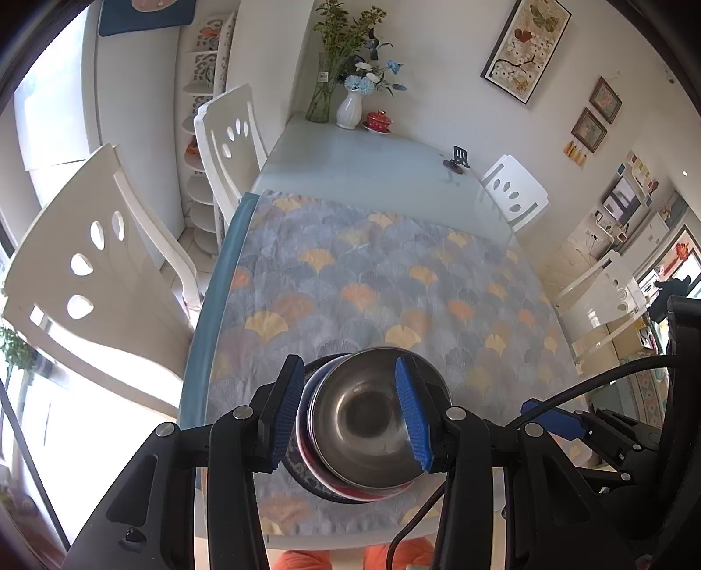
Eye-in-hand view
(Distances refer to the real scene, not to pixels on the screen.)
measured distance the spot at pixel (271, 377) to the spot at pixel (223, 331)	8.5 centimetres
lens-to-fan-print tablecloth at (395, 281) distance	44.8 centimetres
proximity winner the spot at pixel (223, 331) vs the spot at pixel (513, 172)	the spot at pixel (223, 331)
the spot at pixel (160, 306) vs the spot at pixel (305, 423) farther	the spot at pixel (160, 306)
farther of the spot at pixel (281, 232) and the spot at pixel (271, 377)	the spot at pixel (281, 232)
measured depth of the spot at pixel (132, 417)	34.0 centimetres
straight-line distance the spot at pixel (160, 306) to the fan-print tablecloth at (395, 281)	46.9 centimetres
